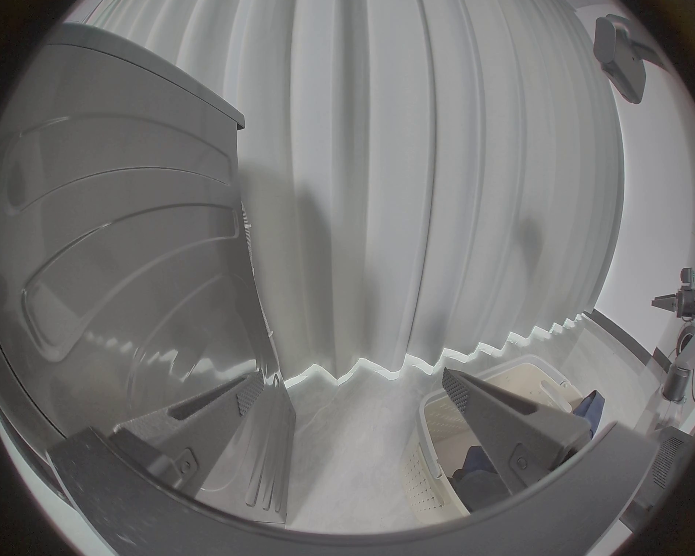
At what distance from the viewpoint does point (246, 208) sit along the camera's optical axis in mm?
422

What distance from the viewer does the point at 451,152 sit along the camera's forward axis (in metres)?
0.451

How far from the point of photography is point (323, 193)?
0.446 meters

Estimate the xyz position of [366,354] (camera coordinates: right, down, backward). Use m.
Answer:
(0.079, 0.323, -0.773)

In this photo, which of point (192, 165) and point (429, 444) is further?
point (429, 444)

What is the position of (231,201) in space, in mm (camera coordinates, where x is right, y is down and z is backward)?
(-181, -119, -258)

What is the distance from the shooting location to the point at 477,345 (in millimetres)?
778

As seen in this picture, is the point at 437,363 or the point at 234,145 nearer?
the point at 234,145

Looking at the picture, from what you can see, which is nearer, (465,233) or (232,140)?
(232,140)

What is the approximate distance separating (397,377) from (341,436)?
1.079ft

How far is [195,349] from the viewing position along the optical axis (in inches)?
6.66

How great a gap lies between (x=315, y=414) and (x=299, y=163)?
0.796 meters

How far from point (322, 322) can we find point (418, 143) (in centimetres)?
59.3

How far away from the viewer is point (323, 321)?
61.5 centimetres

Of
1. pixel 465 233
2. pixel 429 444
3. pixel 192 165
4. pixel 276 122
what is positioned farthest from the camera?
pixel 465 233

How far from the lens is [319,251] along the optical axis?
0.520 metres

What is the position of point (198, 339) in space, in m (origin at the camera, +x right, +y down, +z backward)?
(-0.169, 0.070, -0.177)

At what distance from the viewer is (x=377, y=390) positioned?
2.200 ft

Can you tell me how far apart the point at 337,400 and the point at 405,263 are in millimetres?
545

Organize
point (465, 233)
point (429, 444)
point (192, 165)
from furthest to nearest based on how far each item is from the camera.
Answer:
point (465, 233) > point (429, 444) > point (192, 165)

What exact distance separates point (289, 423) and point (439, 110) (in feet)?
3.361

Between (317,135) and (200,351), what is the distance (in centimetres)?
49.5

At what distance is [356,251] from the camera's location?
564 mm
